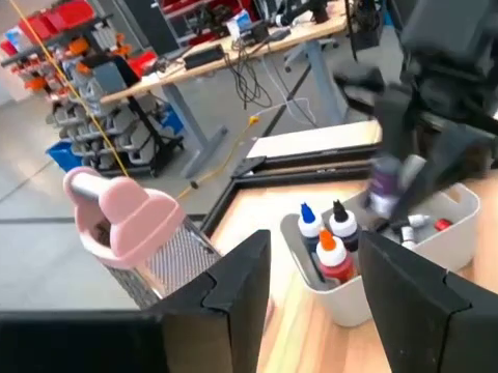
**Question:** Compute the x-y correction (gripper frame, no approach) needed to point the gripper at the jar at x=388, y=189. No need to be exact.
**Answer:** right 63 mm and down 26 mm

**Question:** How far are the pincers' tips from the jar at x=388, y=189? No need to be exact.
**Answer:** 147 mm

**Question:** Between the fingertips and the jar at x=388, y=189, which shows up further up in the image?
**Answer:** the jar at x=388, y=189

